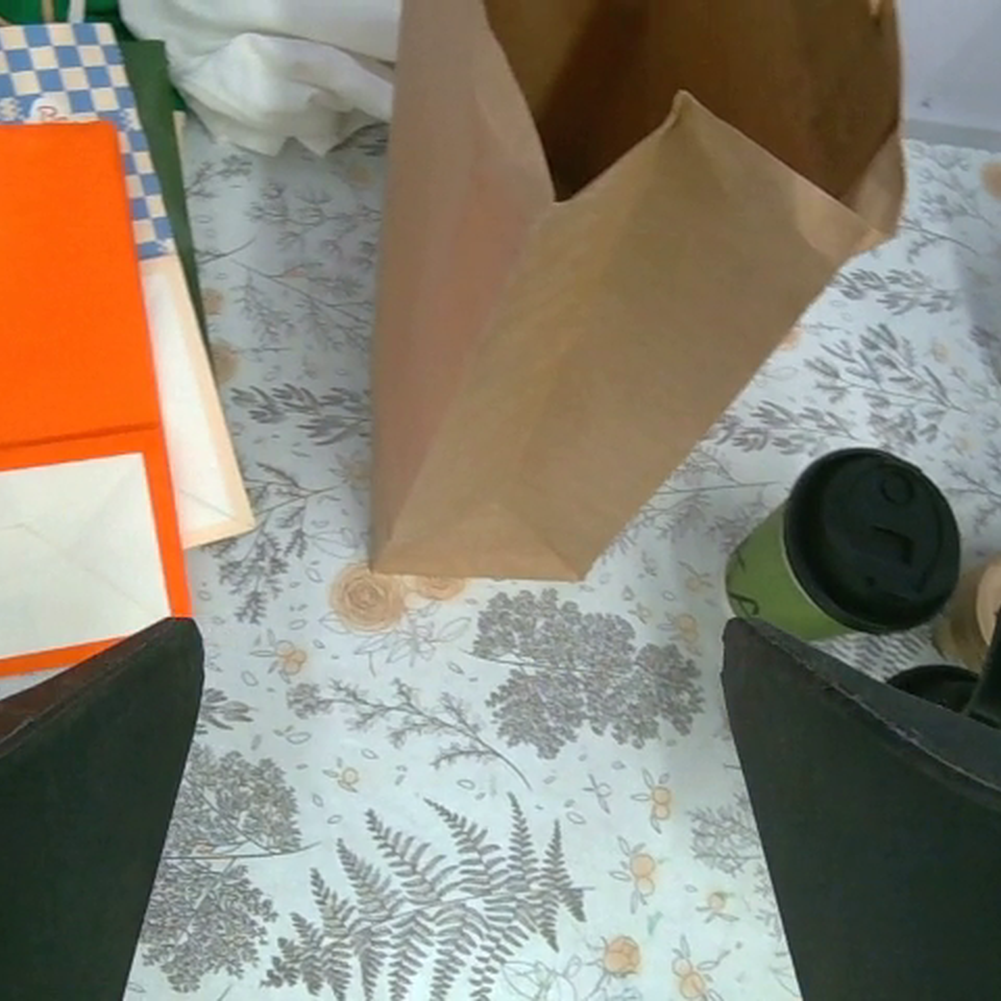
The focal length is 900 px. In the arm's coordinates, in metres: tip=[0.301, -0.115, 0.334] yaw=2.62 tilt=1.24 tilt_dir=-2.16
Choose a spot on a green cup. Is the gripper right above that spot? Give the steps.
Green cup: at (847, 564)
Going straight down, the gripper lands at: (345, 770)
Error right in the picture ≈ 0.208 m
Error up in the picture ≈ 0.083 m
Picture right, in the arm's axes = (cos(yaw), sin(yaw)) = (cos(2.62), sin(2.62)) = (-0.867, 0.498)
Picture up, in the arm's axes = (-sin(yaw), cos(yaw)) = (-0.498, -0.867)
Move = error right · picture right + error up · picture up = 0.208 · (-0.867, 0.498) + 0.083 · (-0.498, -0.867) = (-0.222, 0.032) m
Target = tip + move = (0.301, -0.115) + (-0.222, 0.032) = (0.079, -0.083) m
Length of the move = √((-0.222)² + 0.032²) = 0.224 m
Lined up (within 0.02 m)? 0.224 ≥ 0.02, so no
